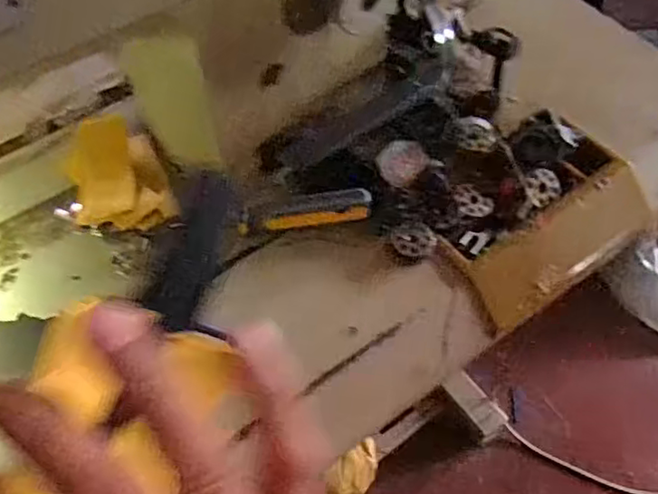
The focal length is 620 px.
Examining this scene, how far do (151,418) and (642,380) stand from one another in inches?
48.01

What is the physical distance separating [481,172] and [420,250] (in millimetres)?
86

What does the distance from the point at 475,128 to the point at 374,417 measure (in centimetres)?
21.3

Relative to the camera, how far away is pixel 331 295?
0.376 metres

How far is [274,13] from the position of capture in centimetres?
32.7

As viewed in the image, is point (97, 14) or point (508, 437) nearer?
point (97, 14)

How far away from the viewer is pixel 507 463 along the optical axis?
40.82 inches

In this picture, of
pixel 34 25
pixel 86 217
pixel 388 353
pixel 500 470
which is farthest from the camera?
pixel 500 470

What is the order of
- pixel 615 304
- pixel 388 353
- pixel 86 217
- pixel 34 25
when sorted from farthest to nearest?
pixel 615 304
pixel 86 217
pixel 388 353
pixel 34 25

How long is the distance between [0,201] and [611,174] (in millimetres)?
413

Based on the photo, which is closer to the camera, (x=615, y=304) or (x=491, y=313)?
(x=491, y=313)

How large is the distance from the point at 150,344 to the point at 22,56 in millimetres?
166

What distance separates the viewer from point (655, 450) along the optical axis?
1131mm

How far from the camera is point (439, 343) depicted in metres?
0.367

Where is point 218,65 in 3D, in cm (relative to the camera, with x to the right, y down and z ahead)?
(-5.8, -9.5, 32.7)

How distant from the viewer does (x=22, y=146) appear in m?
0.445

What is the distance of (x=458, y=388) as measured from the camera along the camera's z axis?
1.070 meters

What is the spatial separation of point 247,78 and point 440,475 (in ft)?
2.762

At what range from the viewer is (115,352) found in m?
0.156

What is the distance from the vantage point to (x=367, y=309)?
1.211 feet

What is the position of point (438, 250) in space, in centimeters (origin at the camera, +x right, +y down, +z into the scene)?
(6.7, 0.2, 38.3)

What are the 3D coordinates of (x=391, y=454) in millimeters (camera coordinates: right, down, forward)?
(104, 347, 1034)

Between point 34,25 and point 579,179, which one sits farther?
point 579,179
